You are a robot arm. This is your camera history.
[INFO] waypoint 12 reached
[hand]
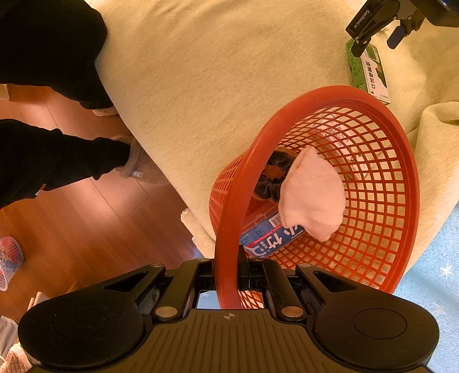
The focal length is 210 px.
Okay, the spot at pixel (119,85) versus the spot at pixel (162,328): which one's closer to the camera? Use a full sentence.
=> Comparing the spot at pixel (119,85) and the spot at pixel (162,328), the smaller distance from the camera belongs to the spot at pixel (162,328).
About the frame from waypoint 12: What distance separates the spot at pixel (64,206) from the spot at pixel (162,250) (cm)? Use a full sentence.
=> In the real scene, the spot at pixel (64,206) and the spot at pixel (162,250) are separated by 57 centimeters, point to point.
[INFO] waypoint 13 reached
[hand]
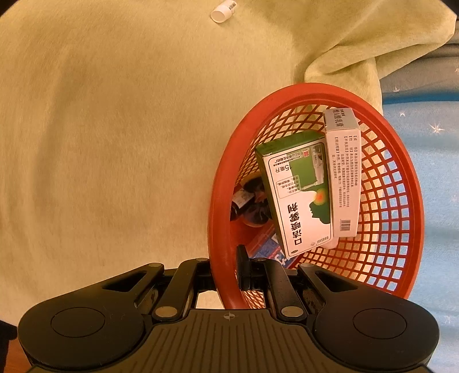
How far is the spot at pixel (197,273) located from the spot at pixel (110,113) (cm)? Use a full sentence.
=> The spot at pixel (197,273) and the spot at pixel (110,113) sit about 19 centimeters from each other.
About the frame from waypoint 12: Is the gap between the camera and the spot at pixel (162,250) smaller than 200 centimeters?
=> yes
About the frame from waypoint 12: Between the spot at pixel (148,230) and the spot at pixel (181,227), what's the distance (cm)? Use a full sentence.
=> The estimated distance from the spot at pixel (181,227) to the spot at pixel (148,230) is 16 centimeters.
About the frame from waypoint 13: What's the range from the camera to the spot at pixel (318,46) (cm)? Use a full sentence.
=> The spot at pixel (318,46) lies at roughly 34 centimeters from the camera.
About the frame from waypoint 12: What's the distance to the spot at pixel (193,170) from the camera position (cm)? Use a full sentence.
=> The spot at pixel (193,170) has a depth from the camera of 31 centimeters.
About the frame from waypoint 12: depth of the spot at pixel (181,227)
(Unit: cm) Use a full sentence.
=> From the lens, the spot at pixel (181,227) is about 103 centimeters away.
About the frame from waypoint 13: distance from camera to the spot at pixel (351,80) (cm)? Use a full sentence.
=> The distance between the lens and the spot at pixel (351,80) is 31 centimeters.
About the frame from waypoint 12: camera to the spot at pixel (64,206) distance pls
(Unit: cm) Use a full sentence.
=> The camera is separated from the spot at pixel (64,206) by 92 centimeters.
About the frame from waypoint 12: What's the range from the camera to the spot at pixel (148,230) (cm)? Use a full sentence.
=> The spot at pixel (148,230) has a depth from the camera of 101 centimeters.
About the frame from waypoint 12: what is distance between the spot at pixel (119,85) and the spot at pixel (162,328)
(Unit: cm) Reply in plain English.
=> Straight-line distance, the spot at pixel (119,85) to the spot at pixel (162,328): 32 centimeters.
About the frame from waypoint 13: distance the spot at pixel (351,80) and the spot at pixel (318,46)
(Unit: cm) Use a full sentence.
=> The 3D distance between the spot at pixel (351,80) and the spot at pixel (318,46) comes to 11 centimeters.
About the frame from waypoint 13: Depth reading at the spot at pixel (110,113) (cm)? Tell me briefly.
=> The spot at pixel (110,113) sits 18 centimeters from the camera.
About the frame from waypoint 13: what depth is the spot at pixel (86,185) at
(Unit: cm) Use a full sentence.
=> The spot at pixel (86,185) has a depth from the camera of 18 centimeters.
